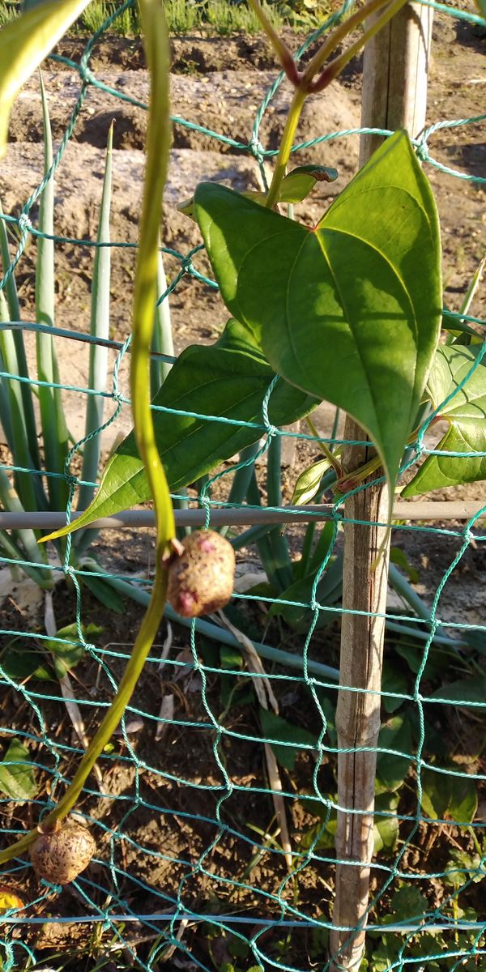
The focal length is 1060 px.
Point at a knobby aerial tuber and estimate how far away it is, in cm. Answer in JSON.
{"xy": [201, 574], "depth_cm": 28.2}
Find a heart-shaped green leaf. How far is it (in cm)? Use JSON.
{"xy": [341, 290], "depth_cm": 34.7}
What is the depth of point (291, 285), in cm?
35.7
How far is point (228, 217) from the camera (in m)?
0.371
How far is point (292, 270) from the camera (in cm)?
36.0
